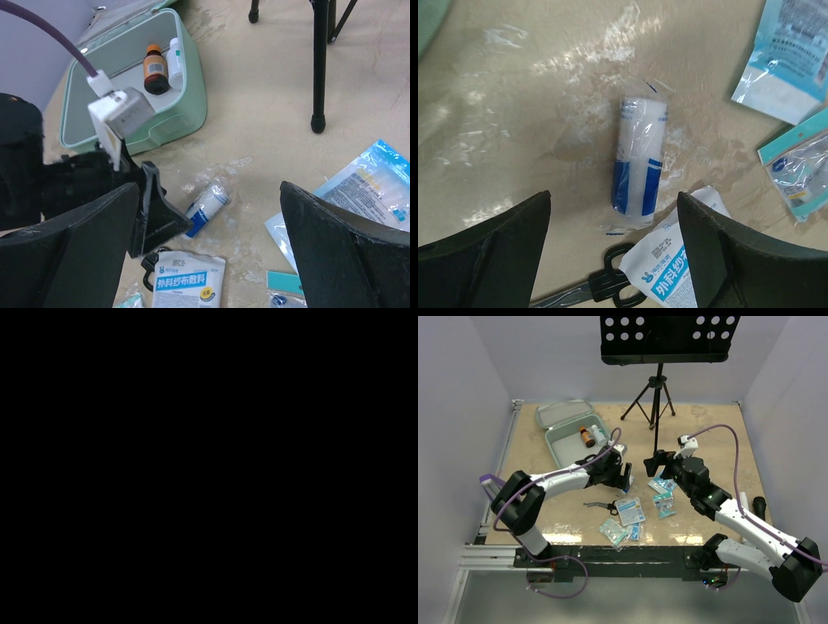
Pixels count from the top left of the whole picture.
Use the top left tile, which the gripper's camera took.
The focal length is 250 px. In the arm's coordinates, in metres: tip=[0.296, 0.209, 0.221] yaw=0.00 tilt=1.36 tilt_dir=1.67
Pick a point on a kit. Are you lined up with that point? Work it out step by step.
Kit: at (186, 125)
Spot straight below the gripper: (274, 237)
Offset right in the picture ≈ -0.115 m
Offset up in the picture ≈ 0.174 m
Picture right, in the arm's axes = (cos(yaw), sin(yaw)) = (cos(0.00), sin(0.00)) = (1.000, 0.000)
Picture up, in the arm's axes = (-sin(yaw), cos(yaw)) = (0.000, 1.000)
Move = offset right × picture right + offset up × picture up = -0.115 × (1.000, 0.000) + 0.174 × (0.000, 1.000) = (-0.115, 0.174) m
Target = tip + move = (0.296, 0.209) + (-0.115, 0.174) = (0.181, 0.383) m
Length of the move = √((-0.115)² + 0.174²) = 0.209 m
Lined up (within 0.02 m)? 0.209 ≥ 0.02, so no
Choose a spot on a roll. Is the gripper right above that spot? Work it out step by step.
Roll: at (205, 205)
Spot straight below the gripper: (274, 237)
Offset right in the picture ≈ -0.083 m
Offset up in the picture ≈ 0.043 m
Picture right, in the arm's axes = (cos(yaw), sin(yaw)) = (cos(0.00), sin(0.00)) = (1.000, 0.000)
Picture up, in the arm's axes = (-sin(yaw), cos(yaw)) = (0.000, 1.000)
Move = offset right × picture right + offset up × picture up = -0.083 × (1.000, 0.000) + 0.043 × (0.000, 1.000) = (-0.083, 0.043) m
Target = tip + move = (0.296, 0.209) + (-0.083, 0.043) = (0.213, 0.252) m
Length of the move = √((-0.083)² + 0.043²) = 0.093 m
Lined up (within 0.02 m)? 0.093 ≥ 0.02, so no
